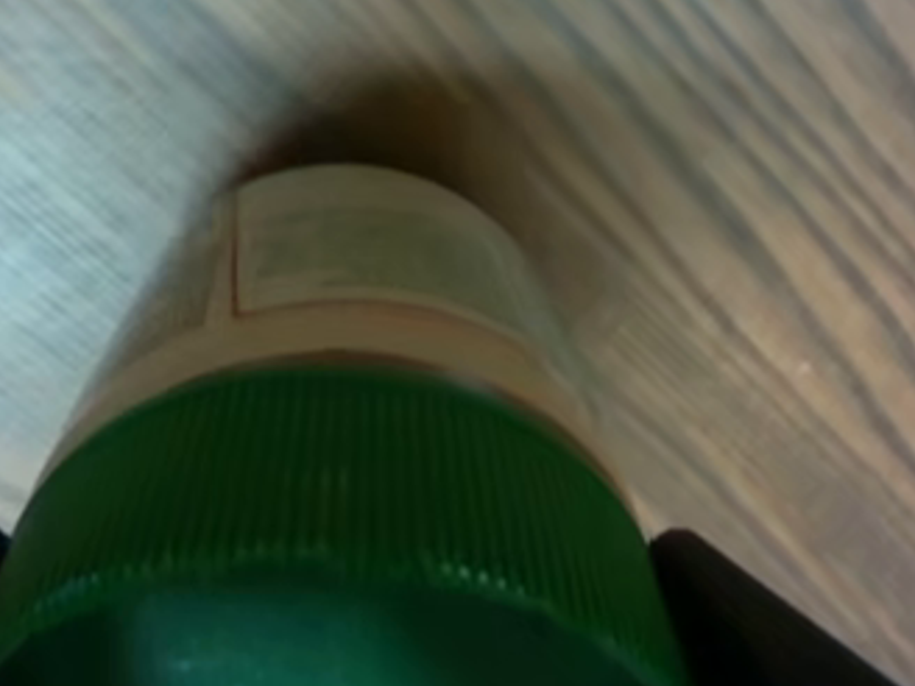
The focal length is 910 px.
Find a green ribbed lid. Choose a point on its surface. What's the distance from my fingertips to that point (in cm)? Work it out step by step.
Where the fingertips would meet: pixel (335, 577), depth: about 9.5 cm
Green ribbed lid: pixel (330, 559), depth: about 6.3 cm
Ahead = object depth - fingertip depth = 6.3 - 9.5 = -3.2 cm
Right of the fingertips: about 0.0 cm
Down from the fingertips: about -1.3 cm
Total distance = sqrt(ahead^2 + right^2 + down^2) = sqrt((-3.2)^2 + 0.0^2 + (-1.3)^2) = 3.5 cm
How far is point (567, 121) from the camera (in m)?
0.135
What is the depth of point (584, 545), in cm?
7.3
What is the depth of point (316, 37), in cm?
13.3
